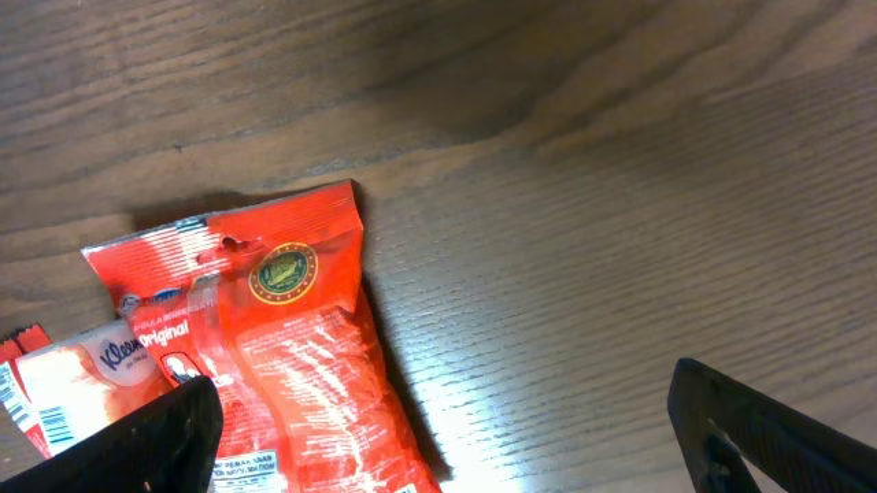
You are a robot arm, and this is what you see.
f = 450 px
Query: To centre the printed barcode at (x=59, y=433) in the photo, should the camera be panned right or left?
[A] right [B] left
Result: [B]
Query: Is the statement 'the printed barcode is to the right of the gripper, as the camera sees it' false or true?
[A] true [B] false
Result: [B]
